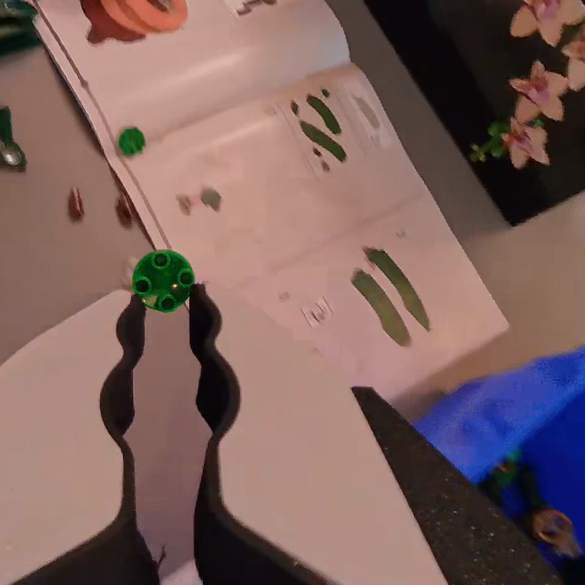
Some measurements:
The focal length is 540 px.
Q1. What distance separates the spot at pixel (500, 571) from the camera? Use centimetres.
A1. 7.0 centimetres

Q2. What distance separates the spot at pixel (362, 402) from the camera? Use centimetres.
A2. 9.5 centimetres

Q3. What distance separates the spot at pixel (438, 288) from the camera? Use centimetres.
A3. 36.5 centimetres

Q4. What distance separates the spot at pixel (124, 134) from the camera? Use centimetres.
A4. 30.7 centimetres

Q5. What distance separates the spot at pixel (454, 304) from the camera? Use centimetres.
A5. 36.6 centimetres

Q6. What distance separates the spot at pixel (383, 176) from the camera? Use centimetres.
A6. 37.1 centimetres

